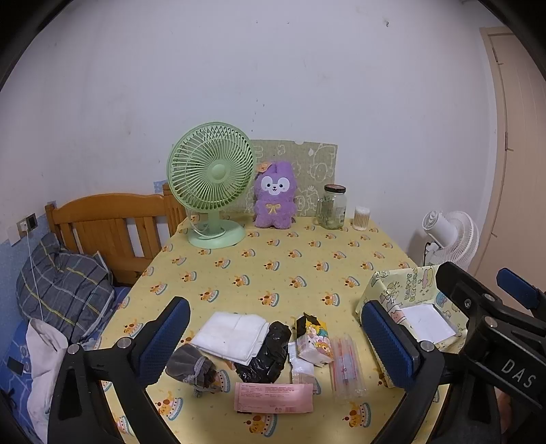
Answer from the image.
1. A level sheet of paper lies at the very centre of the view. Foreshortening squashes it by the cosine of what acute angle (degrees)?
68
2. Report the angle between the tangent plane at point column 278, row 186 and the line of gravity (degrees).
37
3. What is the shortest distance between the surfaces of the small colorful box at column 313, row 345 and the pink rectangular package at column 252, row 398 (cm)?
4
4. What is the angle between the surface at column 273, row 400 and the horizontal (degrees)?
25
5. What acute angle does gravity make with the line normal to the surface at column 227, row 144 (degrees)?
86
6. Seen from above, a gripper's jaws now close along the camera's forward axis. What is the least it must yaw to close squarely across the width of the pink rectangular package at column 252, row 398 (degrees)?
1
